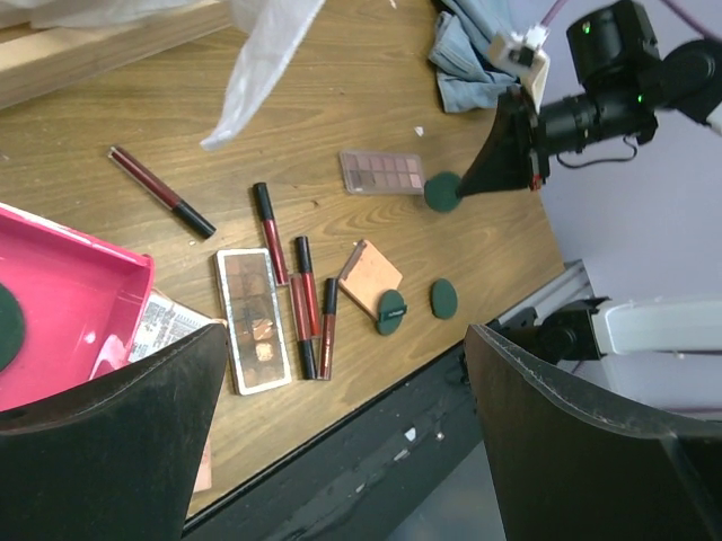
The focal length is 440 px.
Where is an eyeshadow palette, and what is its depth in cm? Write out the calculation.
Pixel: (249, 299)
Opposite edges: (240, 249), (264, 390)
Size in the image = sqrt((264 - 240)^2 + (390 - 249)^2) = 143 px
Actual size ≈ 12.9 cm
Distance from the camera = focal length * actual size / size in the image = 440 * 12.9 / 143 = 39.7 cm
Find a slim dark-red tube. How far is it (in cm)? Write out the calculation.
Pixel: (269, 224)
Opposite edges: (267, 220), (283, 284)
Size in the image = sqrt((283 - 267)^2 + (284 - 220)^2) = 66 px
Actual size ≈ 6.4 cm
Distance from the camera = focal length * actual size / size in the image = 440 * 6.4 / 66 = 42.7 cm
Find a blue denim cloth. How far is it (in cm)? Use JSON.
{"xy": [465, 33], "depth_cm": 66.4}
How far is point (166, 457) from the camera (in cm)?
10.4
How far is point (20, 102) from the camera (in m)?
0.327
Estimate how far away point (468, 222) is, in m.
0.644
